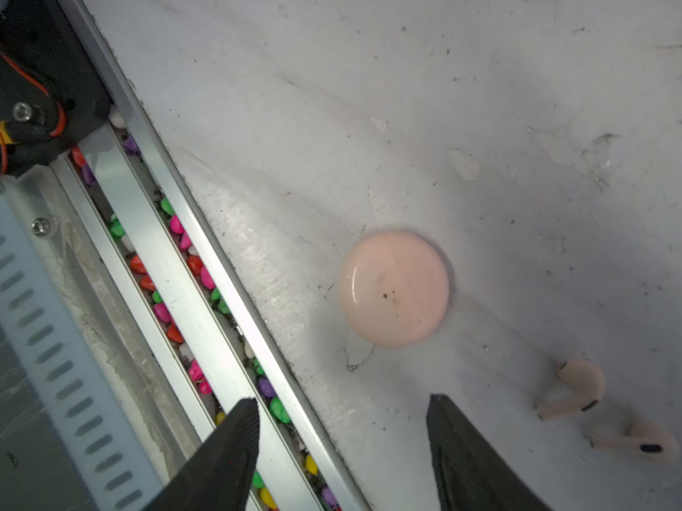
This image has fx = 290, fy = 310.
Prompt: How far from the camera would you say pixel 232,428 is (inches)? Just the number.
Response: 3.1

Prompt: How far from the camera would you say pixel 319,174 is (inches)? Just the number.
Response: 5.7

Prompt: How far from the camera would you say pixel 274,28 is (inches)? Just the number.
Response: 5.7

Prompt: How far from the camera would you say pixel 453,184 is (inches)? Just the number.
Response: 5.5

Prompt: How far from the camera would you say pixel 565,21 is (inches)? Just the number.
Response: 5.2

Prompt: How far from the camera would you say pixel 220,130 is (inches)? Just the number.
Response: 5.8

